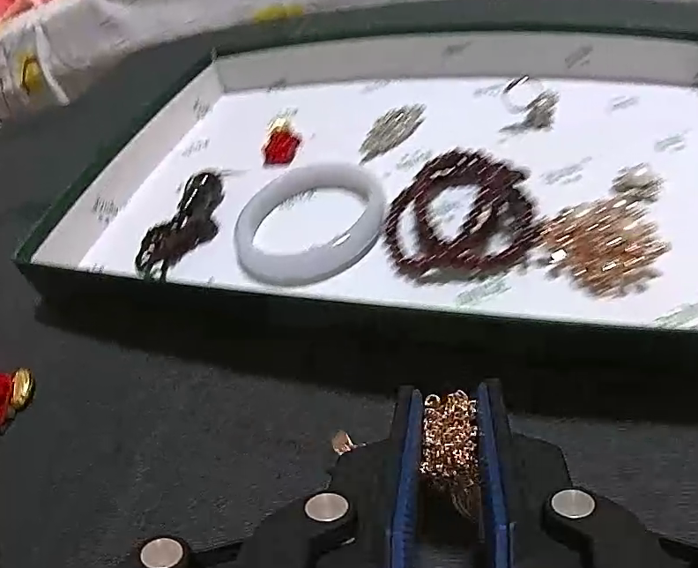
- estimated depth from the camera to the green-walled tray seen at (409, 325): 0.154 m.
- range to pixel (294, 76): 0.350 m.
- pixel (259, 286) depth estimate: 0.226 m.
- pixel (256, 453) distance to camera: 0.173 m.
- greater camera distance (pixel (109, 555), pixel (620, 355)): Pixel (109, 555).
